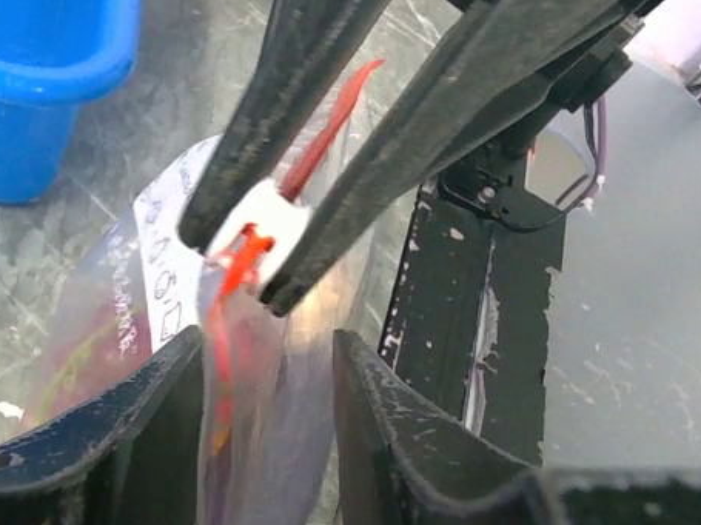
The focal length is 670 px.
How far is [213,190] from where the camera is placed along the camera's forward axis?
0.298 ft

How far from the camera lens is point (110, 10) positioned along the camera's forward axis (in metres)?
0.297

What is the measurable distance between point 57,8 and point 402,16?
316mm

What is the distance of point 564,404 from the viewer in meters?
0.446

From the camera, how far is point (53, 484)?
6.1 cm

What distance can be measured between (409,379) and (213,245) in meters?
0.329

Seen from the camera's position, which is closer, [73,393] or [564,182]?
[73,393]

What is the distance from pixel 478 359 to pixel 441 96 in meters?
0.366

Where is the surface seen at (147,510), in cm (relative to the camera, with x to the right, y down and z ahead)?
(-2.8, 3.4, 8.9)

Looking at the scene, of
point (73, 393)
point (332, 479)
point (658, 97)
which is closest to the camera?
point (73, 393)

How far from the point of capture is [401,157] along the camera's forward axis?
0.089 meters

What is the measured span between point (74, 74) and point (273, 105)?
8.36 inches

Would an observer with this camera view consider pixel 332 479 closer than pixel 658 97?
Yes

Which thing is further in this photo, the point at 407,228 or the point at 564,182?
the point at 564,182

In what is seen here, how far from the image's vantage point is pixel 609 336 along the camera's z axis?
0.499m

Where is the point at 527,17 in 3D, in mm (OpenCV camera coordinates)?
(22, -30, 83)

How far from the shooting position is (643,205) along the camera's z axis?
24.13 inches

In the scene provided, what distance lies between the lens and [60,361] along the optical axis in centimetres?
32.5

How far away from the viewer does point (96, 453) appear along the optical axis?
77 millimetres

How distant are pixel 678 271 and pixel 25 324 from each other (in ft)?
1.670

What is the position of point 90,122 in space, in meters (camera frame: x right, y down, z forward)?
(-0.168, -0.090, 0.415)

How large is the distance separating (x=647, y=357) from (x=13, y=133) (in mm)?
448

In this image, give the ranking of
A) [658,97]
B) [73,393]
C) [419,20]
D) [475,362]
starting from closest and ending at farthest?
[73,393], [475,362], [419,20], [658,97]
